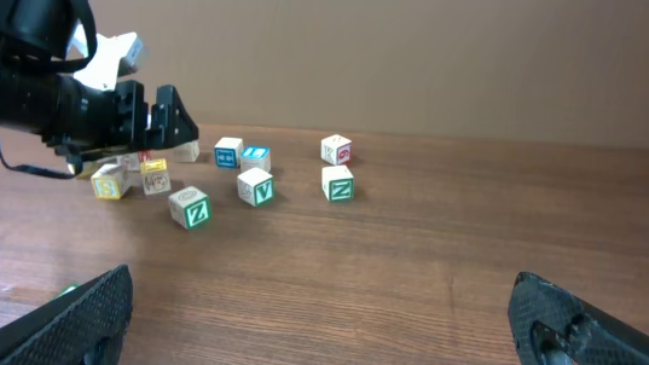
Q: A person stands opposite the camera, facing it. Is 'reach left from the clamped cube located at (154, 172)' the right advice for getting the pale cube located at (254, 179)?
A: Yes
Q: If the gripper closed right now aiming at the pale cube located at (254, 179), on which side of the pale cube located at (254, 179), from the camera's view, would the gripper close, right or left?
A: Right
Q: Would lifting the clamped cube located at (154, 172) straight up in the picture leave it on the left side of the image?
A: Yes
